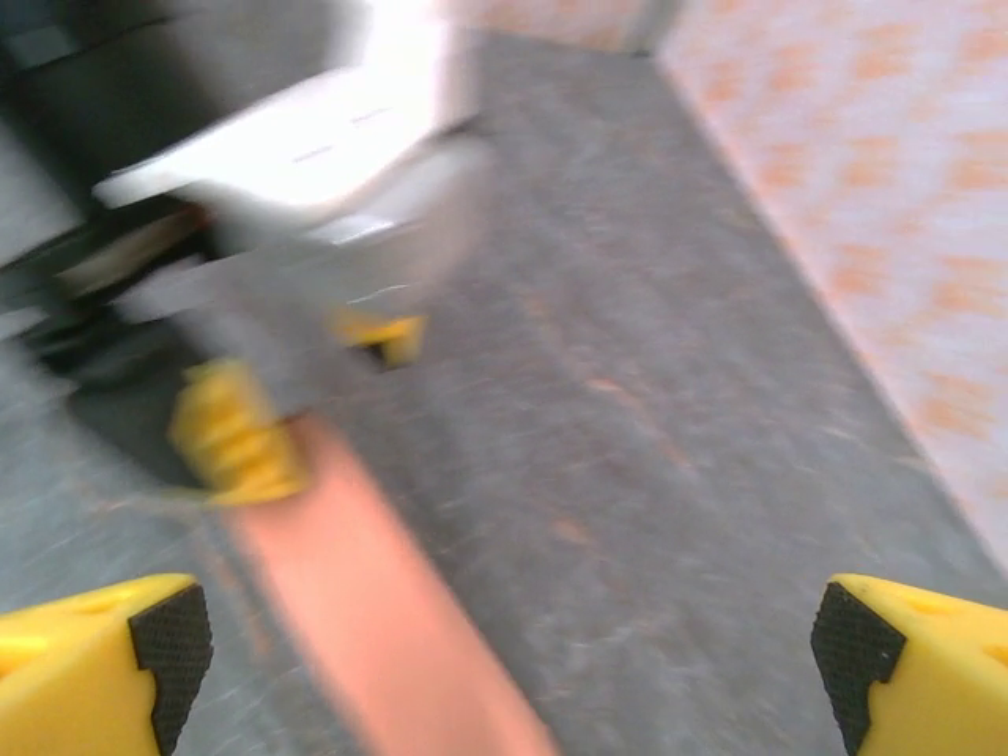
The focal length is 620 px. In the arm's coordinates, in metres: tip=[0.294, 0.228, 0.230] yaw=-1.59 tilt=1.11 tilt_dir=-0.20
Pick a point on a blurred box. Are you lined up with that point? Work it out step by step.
Blurred box: pixel (378, 615)
Where the gripper would land, going straight down: (372, 713)
Offset right in the image ~ -0.003 m
Offset up in the image ~ 0.028 m
Image right, in the arm's axes = (cos(yaw), sin(yaw)) = (cos(-1.59), sin(-1.59)) = (-0.019, -1.000)
Image up, in the arm's axes = (-sin(yaw), cos(yaw)) = (1.000, -0.019)
Move = offset right * image right + offset up * image up = -0.003 * (-0.019, -1.000) + 0.028 * (1.000, -0.019) = (0.028, 0.002) m
Target = tip + move = (0.294, 0.228) + (0.028, 0.002) = (0.322, 0.230) m
Distance to move = sqrt(0.028**2 + 0.002**2) = 0.028 m
Lined up (within 0.02 m)? 0.028 >= 0.02, so no
